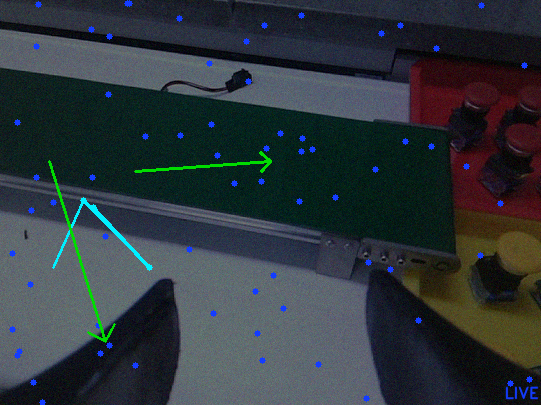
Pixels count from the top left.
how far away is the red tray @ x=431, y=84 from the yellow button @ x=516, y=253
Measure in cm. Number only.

31.7

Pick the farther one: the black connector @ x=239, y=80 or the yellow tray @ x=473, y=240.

black connector

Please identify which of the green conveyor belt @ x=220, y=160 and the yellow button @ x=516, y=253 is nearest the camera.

yellow button

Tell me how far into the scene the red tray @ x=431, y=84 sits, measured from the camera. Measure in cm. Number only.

57.7

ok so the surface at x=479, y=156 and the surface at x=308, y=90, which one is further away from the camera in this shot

surface at x=308, y=90

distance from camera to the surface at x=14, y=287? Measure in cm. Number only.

39.9

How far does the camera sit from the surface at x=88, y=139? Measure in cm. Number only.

42.2

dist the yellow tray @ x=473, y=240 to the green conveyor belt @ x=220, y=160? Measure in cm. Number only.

26.8

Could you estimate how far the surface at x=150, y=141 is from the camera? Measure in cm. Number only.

42.1

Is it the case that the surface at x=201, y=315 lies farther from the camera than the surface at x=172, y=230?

No.

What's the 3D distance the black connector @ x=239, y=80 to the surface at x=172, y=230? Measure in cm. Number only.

24.8

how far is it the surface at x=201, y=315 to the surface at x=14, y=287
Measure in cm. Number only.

18.2

